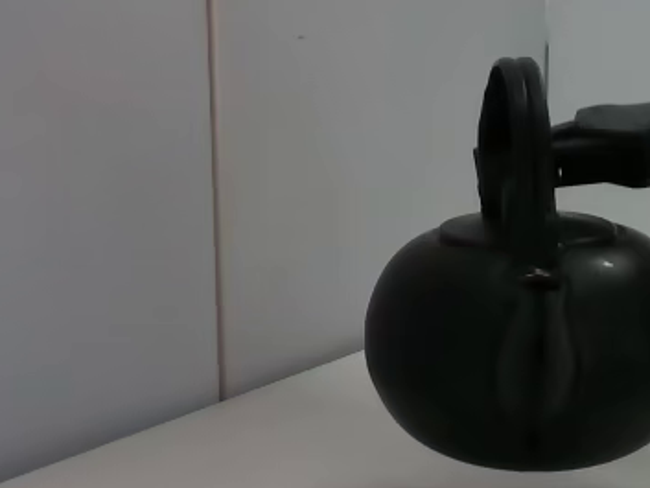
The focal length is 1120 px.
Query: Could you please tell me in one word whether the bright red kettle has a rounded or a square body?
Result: Black
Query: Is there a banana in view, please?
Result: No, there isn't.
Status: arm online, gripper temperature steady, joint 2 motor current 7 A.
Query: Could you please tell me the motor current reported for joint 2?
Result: 7 A
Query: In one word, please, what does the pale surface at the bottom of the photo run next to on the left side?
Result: Wall
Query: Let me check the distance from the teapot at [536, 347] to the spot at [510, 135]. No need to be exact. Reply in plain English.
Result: I get 72 mm.
